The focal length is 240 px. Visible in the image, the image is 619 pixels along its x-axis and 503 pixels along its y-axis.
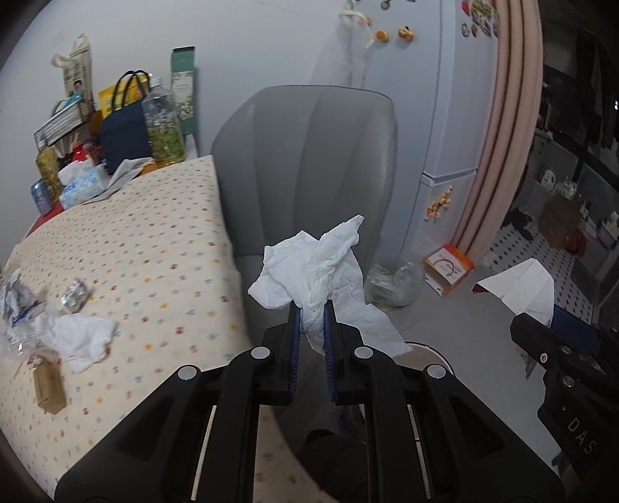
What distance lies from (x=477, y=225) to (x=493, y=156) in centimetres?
39.1

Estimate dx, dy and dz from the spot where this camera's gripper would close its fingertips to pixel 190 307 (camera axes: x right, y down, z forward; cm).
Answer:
(-11.3, 2.2, 7.2)

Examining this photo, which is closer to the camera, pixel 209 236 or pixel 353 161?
pixel 209 236

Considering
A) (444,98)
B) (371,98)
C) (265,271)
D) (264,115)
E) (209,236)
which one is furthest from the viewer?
(444,98)

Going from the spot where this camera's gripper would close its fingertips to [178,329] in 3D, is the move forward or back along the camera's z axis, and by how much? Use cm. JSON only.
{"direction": "forward", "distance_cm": 5.2}

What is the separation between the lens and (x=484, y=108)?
2.281ft

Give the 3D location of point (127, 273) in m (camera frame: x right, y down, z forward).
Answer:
(-0.224, 0.031, 0.230)

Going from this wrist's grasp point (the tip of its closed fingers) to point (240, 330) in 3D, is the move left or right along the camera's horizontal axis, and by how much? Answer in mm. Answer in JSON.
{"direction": "left", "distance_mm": 63}

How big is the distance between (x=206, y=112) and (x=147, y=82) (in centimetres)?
33.3

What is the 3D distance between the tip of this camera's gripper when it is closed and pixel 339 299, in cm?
1.9

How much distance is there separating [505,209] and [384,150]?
3.290 ft

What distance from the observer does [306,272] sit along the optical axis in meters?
0.125

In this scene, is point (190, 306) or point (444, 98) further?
point (444, 98)

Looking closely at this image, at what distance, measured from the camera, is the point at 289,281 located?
0.123m

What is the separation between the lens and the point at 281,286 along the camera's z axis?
0.415 feet

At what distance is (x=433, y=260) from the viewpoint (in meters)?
1.119

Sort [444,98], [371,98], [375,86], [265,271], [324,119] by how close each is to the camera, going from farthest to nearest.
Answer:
[375,86] → [444,98] → [324,119] → [371,98] → [265,271]

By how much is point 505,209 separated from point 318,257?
124.6cm

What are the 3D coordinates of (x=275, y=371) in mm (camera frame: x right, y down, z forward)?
(-11, 42, 73)

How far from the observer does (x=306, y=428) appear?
66.5 centimetres

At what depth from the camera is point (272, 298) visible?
0.126m

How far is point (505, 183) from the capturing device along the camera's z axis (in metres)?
0.810

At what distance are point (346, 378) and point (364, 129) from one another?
1.332 ft

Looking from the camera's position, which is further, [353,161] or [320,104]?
[320,104]

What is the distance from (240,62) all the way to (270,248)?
97.1 centimetres

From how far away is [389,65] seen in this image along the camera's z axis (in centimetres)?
69.0

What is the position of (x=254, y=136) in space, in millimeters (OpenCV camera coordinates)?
(-135, -278, 535)
